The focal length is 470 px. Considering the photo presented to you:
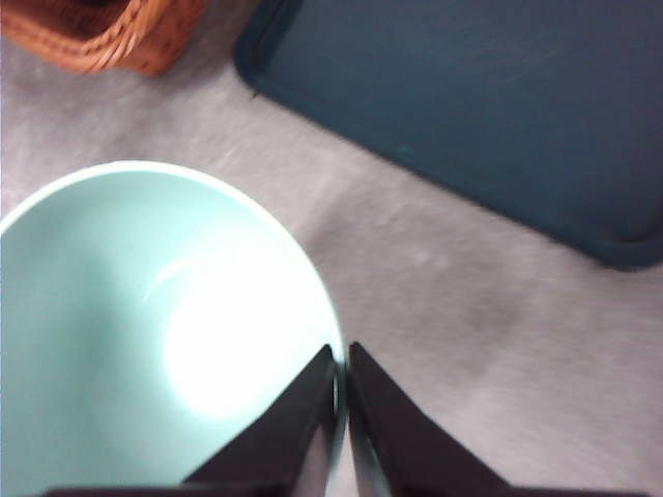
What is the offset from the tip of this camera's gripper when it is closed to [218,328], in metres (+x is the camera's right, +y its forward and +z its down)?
(-0.045, 0.048, 0.000)

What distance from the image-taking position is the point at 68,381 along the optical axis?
0.519ft

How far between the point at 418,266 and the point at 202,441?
13.4 cm

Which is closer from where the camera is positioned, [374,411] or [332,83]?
[374,411]

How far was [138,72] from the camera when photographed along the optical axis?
1.023 ft

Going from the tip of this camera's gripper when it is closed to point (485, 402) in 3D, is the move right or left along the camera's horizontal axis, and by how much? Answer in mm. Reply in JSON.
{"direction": "right", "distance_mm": 69}

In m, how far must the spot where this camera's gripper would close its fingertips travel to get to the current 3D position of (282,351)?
0.05

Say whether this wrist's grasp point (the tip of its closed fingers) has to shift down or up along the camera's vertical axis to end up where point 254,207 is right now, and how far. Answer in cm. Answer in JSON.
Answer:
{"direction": "up", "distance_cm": 4.0}

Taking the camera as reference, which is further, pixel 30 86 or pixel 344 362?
pixel 30 86

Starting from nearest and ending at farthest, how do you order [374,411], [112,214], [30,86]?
[374,411] < [112,214] < [30,86]

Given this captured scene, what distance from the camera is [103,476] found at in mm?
153

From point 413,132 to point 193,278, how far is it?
150mm

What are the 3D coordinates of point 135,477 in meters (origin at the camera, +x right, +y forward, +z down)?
(-0.068, 0.156, 0.077)

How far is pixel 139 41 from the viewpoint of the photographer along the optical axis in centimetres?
24.7

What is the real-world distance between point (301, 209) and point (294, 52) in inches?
3.95

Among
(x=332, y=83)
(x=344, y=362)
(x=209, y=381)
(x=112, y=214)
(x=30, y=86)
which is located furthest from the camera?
(x=30, y=86)

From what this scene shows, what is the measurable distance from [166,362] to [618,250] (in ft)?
0.68

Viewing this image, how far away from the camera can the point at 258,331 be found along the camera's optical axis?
16.7cm

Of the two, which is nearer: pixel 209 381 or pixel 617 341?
pixel 209 381

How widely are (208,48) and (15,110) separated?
0.488 feet

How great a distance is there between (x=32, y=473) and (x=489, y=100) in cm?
25.5

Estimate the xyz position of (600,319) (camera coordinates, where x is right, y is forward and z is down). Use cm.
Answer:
(12.4, 22.3, 3.4)

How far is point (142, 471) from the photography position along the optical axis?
158mm

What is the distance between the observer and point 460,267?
24.2 centimetres

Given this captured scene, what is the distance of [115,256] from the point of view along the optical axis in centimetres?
15.8

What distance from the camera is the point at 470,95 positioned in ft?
0.84

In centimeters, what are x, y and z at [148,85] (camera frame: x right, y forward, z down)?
(-12.5, 30.8, -10.6)
